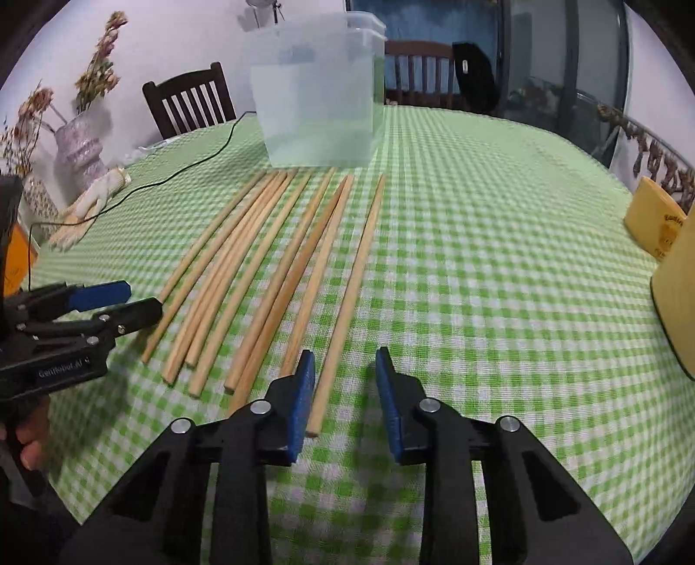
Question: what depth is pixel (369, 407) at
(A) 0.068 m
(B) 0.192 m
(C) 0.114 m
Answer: (C) 0.114 m

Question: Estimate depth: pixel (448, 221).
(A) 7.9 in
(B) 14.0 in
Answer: (A) 7.9 in

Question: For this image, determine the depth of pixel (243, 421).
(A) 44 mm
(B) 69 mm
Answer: (B) 69 mm

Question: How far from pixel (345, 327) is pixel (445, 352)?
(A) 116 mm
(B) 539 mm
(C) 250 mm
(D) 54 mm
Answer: (D) 54 mm

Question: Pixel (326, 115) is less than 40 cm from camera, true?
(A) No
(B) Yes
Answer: (B) Yes

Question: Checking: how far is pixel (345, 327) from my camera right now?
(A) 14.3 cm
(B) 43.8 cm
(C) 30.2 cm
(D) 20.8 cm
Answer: (A) 14.3 cm

